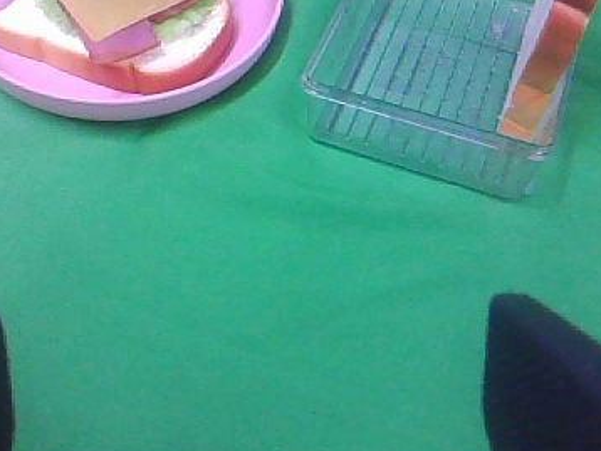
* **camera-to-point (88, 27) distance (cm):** 47
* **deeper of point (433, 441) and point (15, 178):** point (15, 178)
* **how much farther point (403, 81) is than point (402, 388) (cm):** 12
